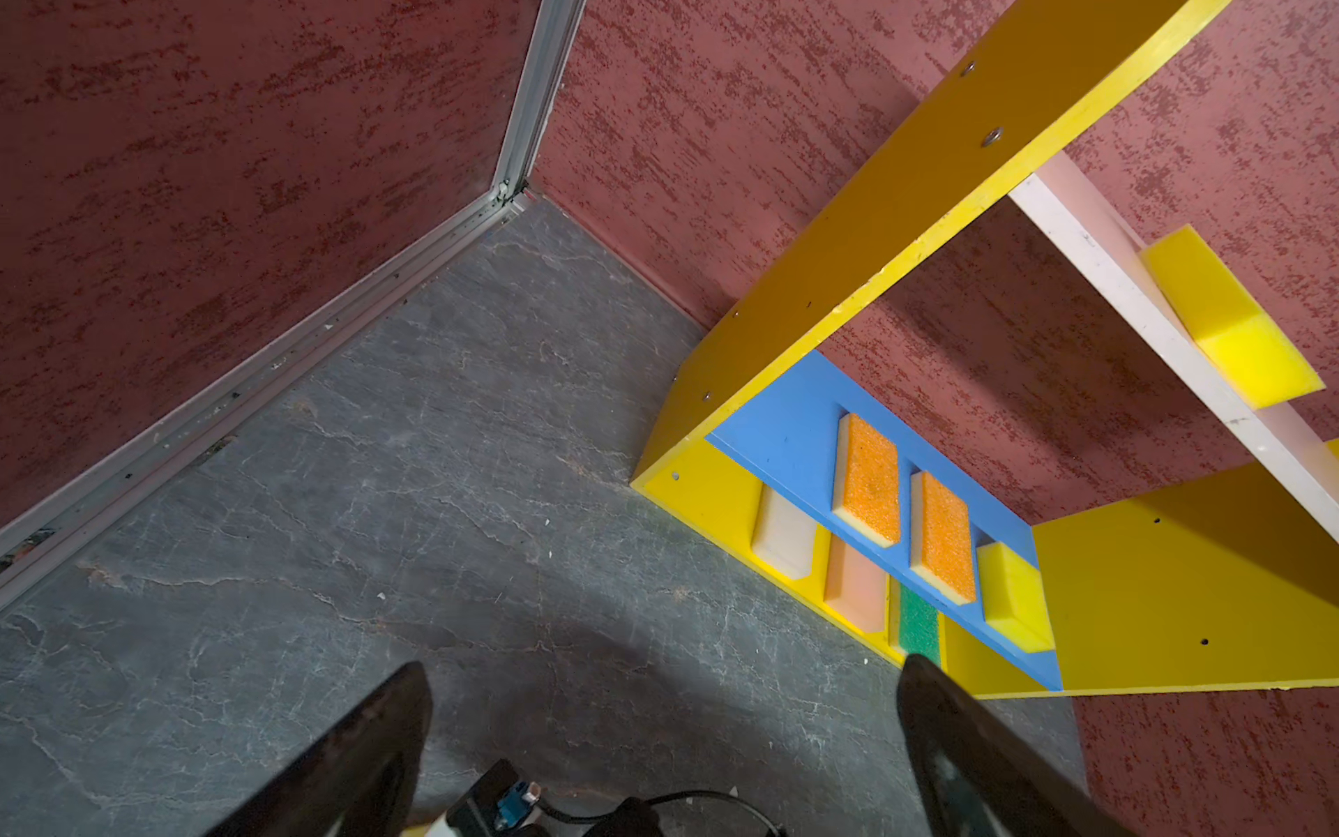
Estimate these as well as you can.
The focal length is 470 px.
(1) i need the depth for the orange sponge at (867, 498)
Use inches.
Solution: 17.9 in
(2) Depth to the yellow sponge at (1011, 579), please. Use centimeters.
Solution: 50.5 cm
